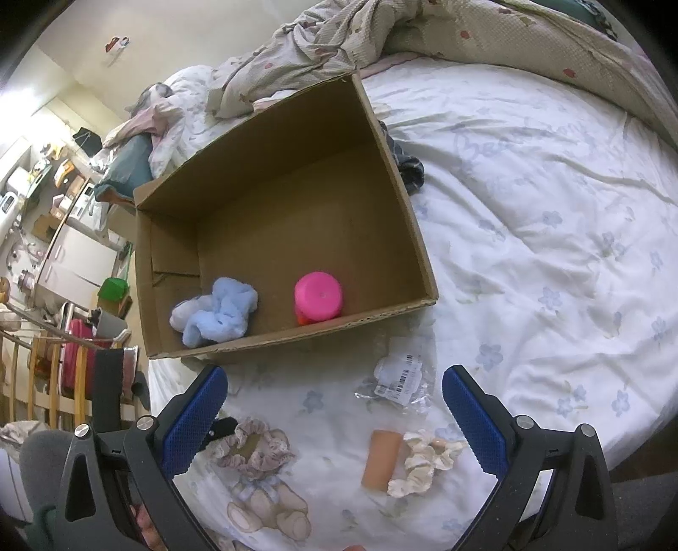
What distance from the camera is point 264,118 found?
0.179 metres

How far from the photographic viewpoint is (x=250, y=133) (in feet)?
0.635

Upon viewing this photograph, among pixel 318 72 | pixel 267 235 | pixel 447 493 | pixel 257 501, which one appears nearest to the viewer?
pixel 447 493

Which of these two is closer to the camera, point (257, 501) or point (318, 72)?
point (257, 501)

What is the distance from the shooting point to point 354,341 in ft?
0.773

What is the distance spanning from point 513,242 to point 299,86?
0.657m

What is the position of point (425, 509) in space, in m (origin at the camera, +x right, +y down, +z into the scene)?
(0.072, 0.174, 0.148)

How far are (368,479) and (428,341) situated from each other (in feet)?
0.416

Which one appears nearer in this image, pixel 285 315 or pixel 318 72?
pixel 285 315

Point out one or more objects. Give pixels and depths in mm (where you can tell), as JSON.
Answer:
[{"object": "orange card", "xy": [379, 459], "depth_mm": 177}, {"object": "rumpled quilt", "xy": [381, 30]}, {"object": "crumpled plastic wrapper", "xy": [398, 381], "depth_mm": 195}, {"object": "cardboard box", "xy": [393, 178], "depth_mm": 148}, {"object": "blue plush toy", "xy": [220, 311], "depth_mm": 256}, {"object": "cream scrunchie", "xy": [423, 462], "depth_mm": 139}]

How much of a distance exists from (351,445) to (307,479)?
0.057 metres

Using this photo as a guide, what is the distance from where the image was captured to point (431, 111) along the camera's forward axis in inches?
11.69

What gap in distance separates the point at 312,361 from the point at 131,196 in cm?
60.8

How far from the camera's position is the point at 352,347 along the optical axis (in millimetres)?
234

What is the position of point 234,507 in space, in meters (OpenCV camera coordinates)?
(-0.117, 0.242, 0.205)

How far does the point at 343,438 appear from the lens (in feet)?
0.666

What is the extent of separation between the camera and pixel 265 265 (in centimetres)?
28.5

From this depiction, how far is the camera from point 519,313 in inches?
6.97
